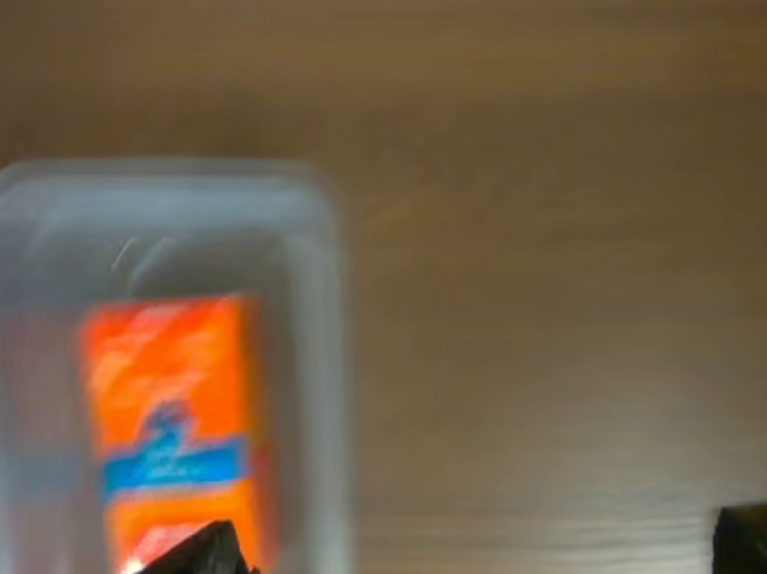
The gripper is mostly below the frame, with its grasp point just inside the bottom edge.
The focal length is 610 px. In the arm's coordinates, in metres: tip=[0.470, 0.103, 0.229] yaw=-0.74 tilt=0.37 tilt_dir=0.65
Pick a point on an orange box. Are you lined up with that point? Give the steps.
Orange box: at (184, 454)
Going straight down, the gripper lands at: (425, 367)
Gap right in the image ≈ -0.113 m
Gap up in the image ≈ -0.034 m
Image right, in the arm's axes = (cos(yaw), sin(yaw)) = (cos(-0.74), sin(-0.74)) = (0.738, -0.674)
Image up, in the arm's axes = (-sin(yaw), cos(yaw)) = (0.674, 0.738)
Move = gap right * image right + gap up * image up = -0.113 * (0.738, -0.674) + (-0.034) * (0.674, 0.738) = (-0.106, 0.051) m
Target = tip + move = (0.470, 0.103) + (-0.106, 0.051) = (0.364, 0.154) m
Length of the move = sqrt((-0.106)^2 + 0.051^2) = 0.118 m
Lined up (within 0.02 m)? 0.118 >= 0.02, so no
